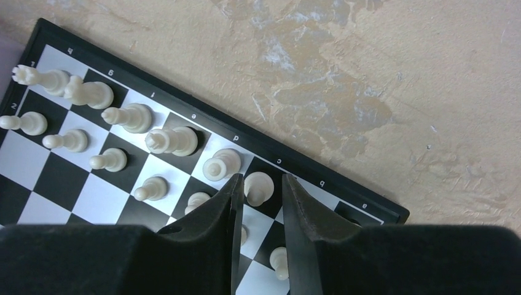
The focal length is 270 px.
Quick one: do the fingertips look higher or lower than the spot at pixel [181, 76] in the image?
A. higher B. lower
B

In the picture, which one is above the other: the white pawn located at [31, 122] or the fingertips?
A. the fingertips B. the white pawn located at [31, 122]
B

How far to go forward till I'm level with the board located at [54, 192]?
1.1 cm

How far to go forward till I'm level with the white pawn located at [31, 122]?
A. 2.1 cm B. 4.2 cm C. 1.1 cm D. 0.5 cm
B

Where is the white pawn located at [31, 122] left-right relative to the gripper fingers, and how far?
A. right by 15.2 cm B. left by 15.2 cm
B

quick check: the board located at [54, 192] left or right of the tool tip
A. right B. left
B

